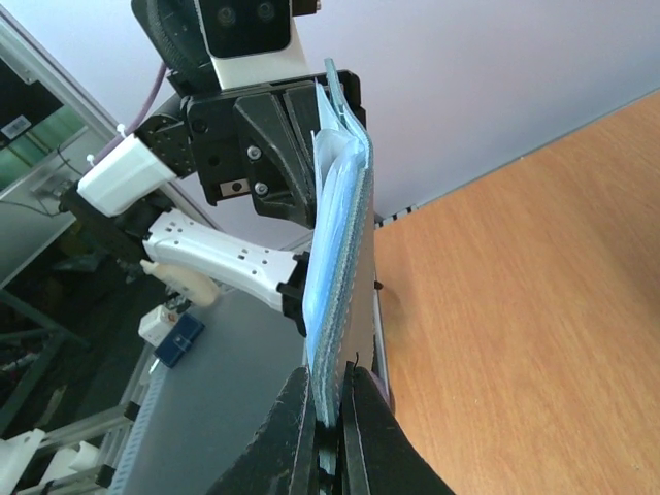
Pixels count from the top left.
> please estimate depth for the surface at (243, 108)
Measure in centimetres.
19.7 cm.
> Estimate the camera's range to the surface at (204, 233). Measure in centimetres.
51.5 cm.
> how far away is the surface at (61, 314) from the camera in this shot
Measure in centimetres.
433.6 cm.
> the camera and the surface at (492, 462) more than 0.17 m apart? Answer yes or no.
Yes.
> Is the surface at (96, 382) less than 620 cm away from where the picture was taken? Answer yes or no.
Yes.
